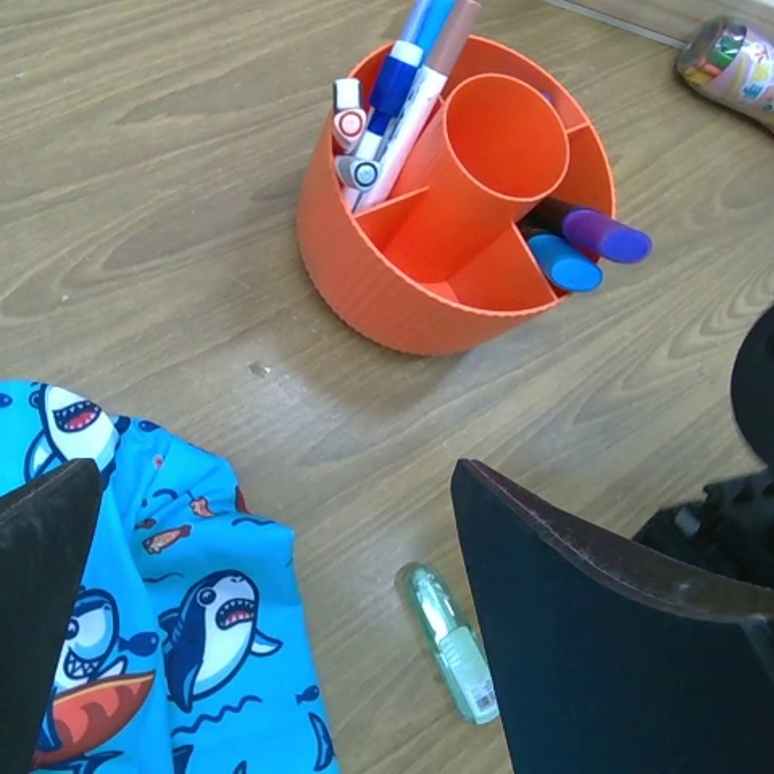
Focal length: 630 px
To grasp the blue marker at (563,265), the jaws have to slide right.
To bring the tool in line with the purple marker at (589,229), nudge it right.
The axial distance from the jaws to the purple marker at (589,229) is 15.5 cm.
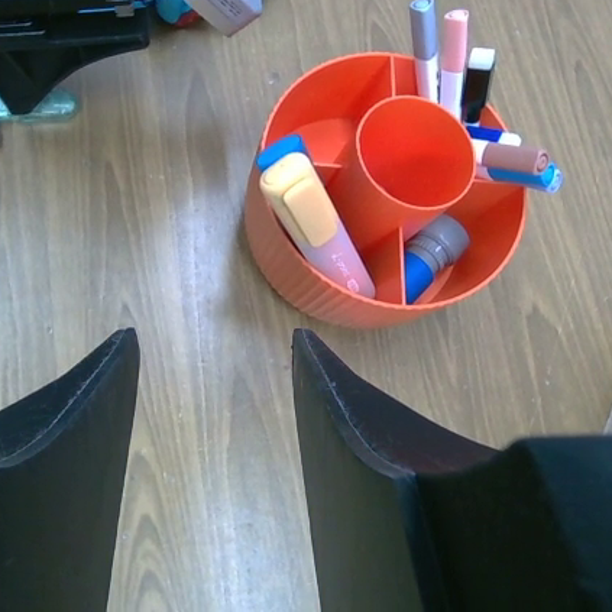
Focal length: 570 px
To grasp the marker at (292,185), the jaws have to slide right.
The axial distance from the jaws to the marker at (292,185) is 9.6 cm.
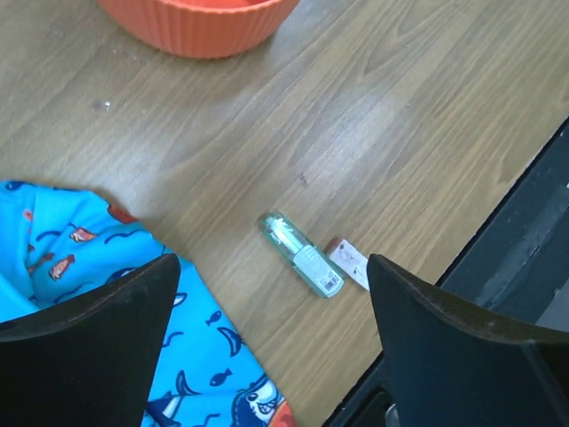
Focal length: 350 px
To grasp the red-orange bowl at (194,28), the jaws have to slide left.
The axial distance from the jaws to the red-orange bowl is 10.5 cm.
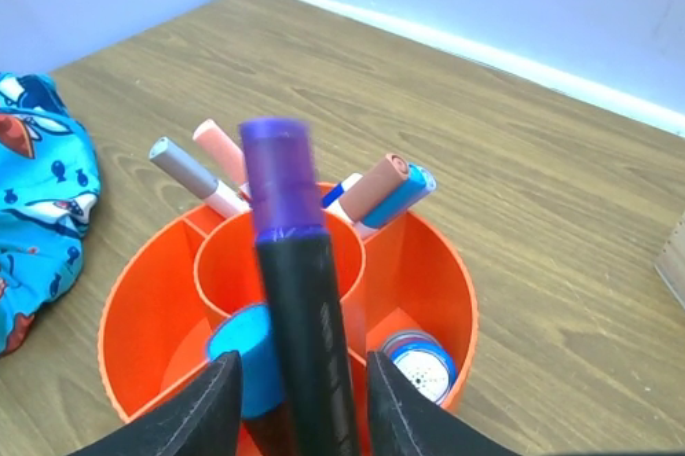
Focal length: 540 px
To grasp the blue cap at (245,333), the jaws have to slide left.
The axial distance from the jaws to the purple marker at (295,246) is 1.5 cm.
